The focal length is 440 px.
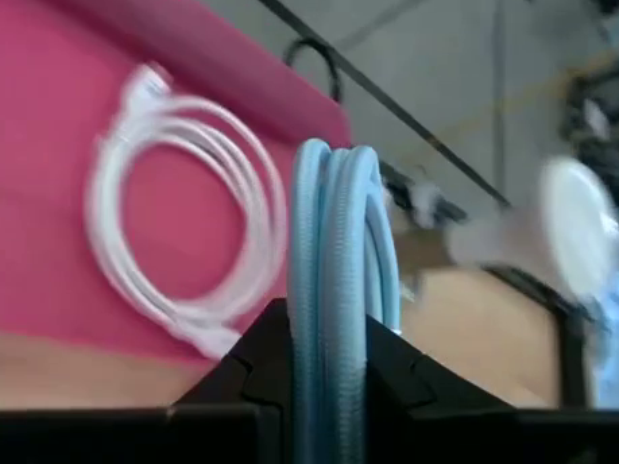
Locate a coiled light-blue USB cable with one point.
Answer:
[335,247]

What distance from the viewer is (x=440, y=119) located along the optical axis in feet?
6.778

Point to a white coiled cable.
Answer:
(186,231)

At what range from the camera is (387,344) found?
0.262 ft

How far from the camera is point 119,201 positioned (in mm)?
256

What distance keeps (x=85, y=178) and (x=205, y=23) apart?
0.380 feet

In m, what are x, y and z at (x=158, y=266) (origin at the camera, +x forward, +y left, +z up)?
(0.268, 0.096, -0.022)

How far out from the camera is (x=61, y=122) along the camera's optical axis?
242 millimetres

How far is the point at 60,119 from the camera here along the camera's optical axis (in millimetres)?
242

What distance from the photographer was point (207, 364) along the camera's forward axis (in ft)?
0.926

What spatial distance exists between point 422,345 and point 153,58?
367mm

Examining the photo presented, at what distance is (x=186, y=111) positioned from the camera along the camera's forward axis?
0.291 m

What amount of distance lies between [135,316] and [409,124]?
1.776m

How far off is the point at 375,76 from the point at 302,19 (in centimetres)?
40.0

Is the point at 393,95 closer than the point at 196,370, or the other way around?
the point at 196,370

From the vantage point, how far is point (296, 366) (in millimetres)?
77

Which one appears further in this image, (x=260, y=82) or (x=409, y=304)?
(x=409, y=304)

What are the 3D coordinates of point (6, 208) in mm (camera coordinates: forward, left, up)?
(215, 161, 13)

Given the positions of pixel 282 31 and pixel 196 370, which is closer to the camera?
pixel 196 370
